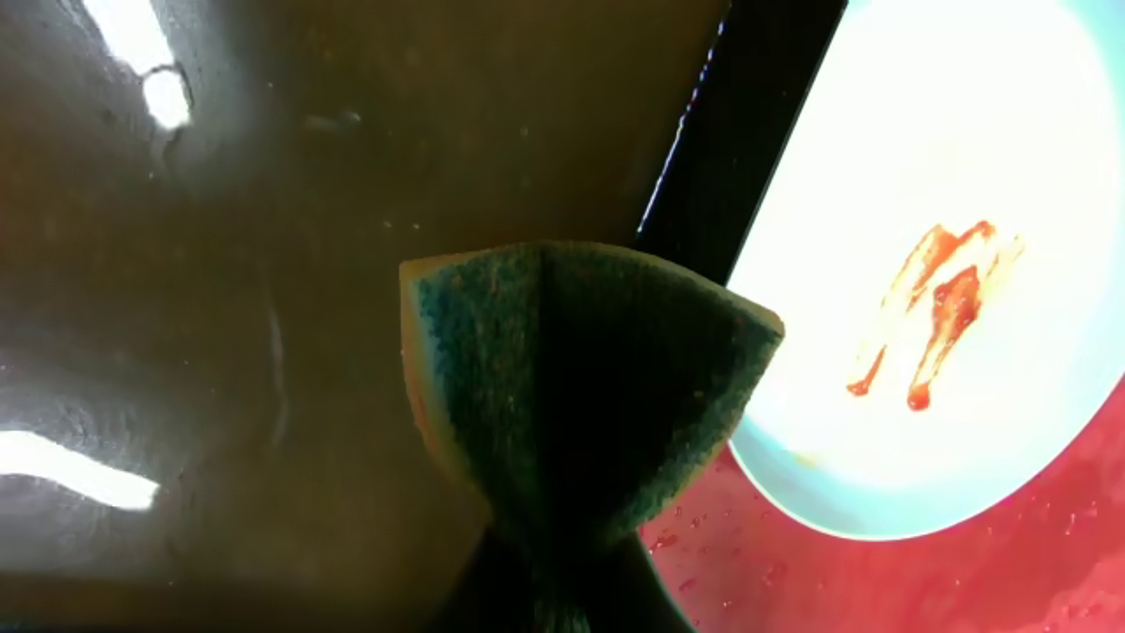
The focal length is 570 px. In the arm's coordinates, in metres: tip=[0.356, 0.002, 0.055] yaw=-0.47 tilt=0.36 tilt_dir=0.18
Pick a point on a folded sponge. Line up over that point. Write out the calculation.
Folded sponge: at (580, 387)
Spot straight below the gripper: (491, 387)
Offset right in the picture ≈ 0.000 m
Offset up in the picture ≈ 0.029 m
Picture right, in the arm's axes = (cos(yaw), sin(yaw)) = (cos(-0.47), sin(-0.47)) = (0.892, -0.453)
Picture up, in the arm's axes = (-sin(yaw), cos(yaw)) = (0.453, 0.892)
Move = offset right · picture right + offset up · picture up = 0.000 · (0.892, -0.453) + 0.029 · (0.453, 0.892) = (0.013, 0.026) m
Target = tip + move = (0.356, 0.002) + (0.013, 0.026) = (0.369, 0.028) m
Length of the move = √(0.013² + 0.026²) = 0.029 m
Lined up before moving (within 0.02 m)? 0.029 ≥ 0.02, so no
